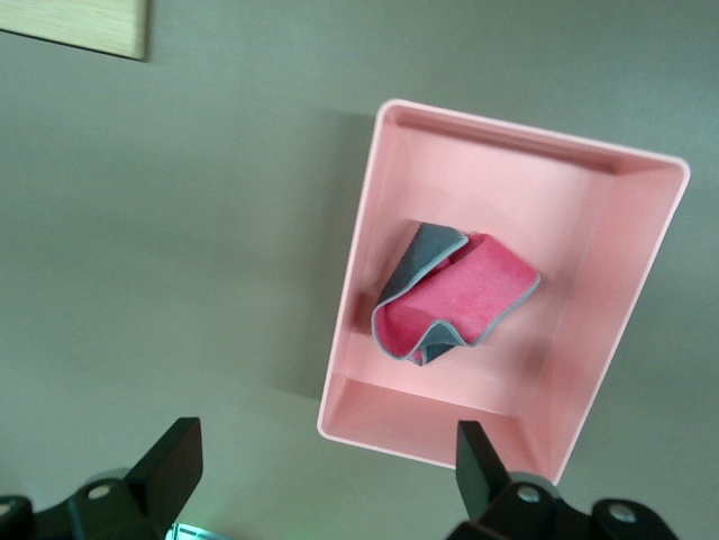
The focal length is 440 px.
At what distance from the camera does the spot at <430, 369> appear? About 509 millimeters from the camera.
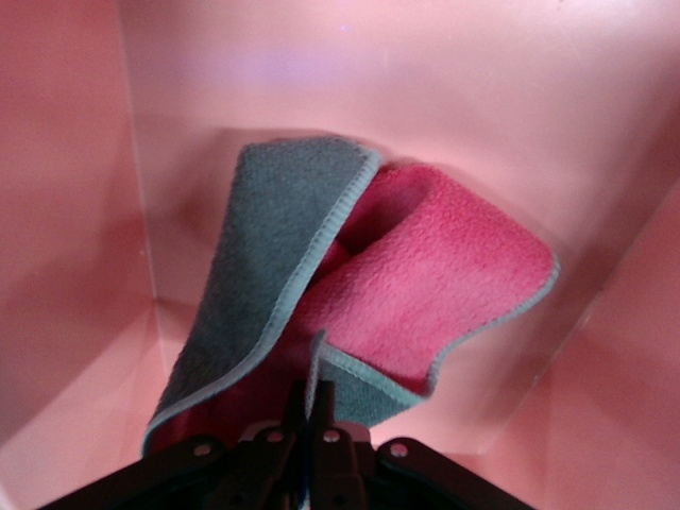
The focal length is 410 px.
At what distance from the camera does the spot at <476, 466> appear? About 283 millimeters from the camera.
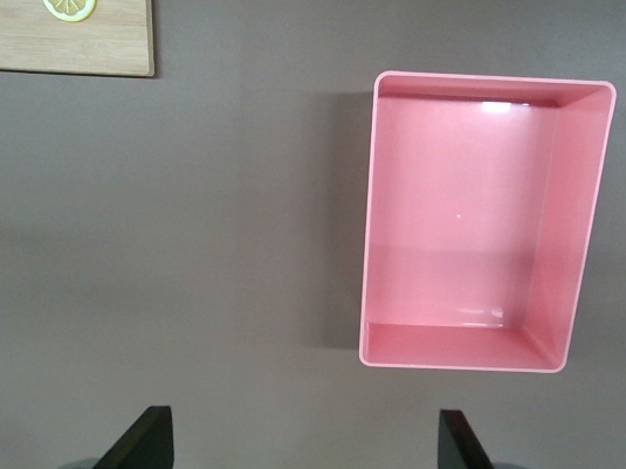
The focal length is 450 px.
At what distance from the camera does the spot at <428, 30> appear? About 527 millimeters from the camera.
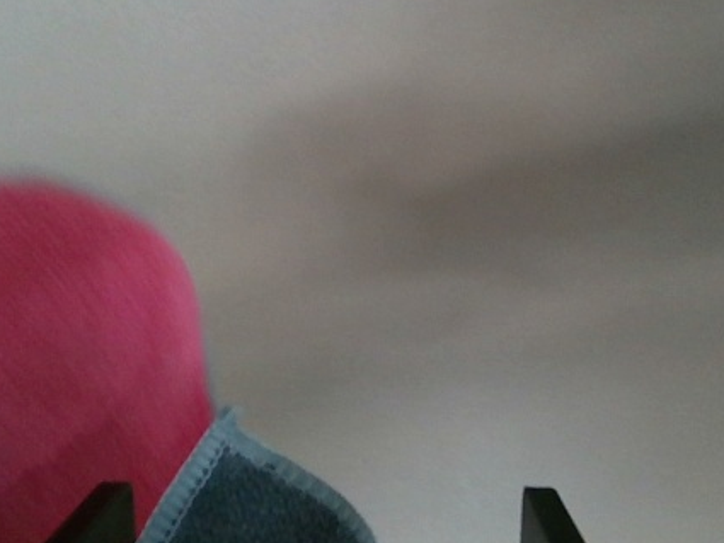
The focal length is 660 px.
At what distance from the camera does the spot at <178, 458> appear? About 197 millimeters from the camera.
